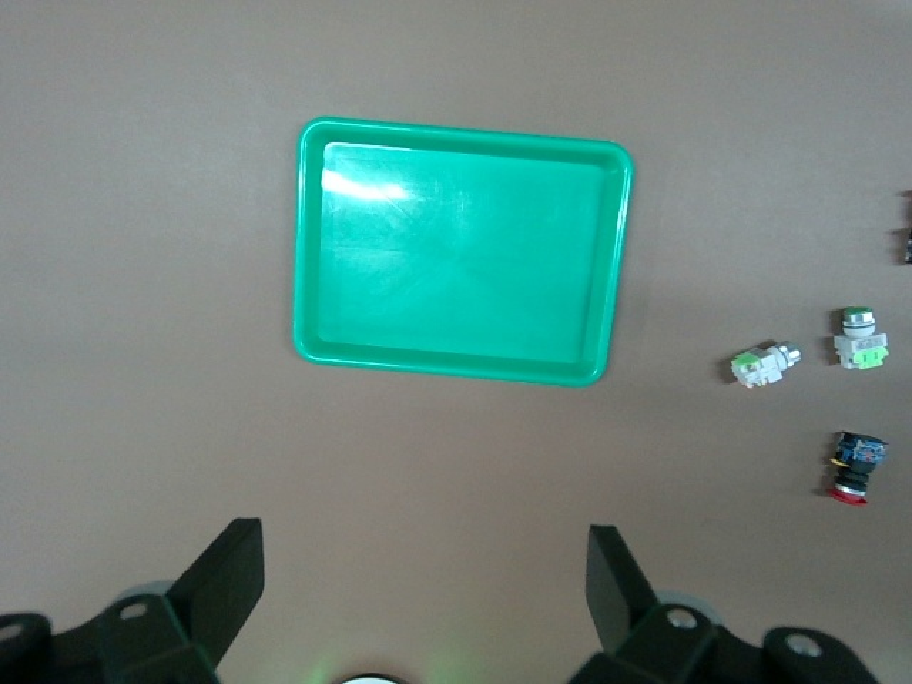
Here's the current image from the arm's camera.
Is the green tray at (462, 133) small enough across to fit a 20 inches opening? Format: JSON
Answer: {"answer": true}
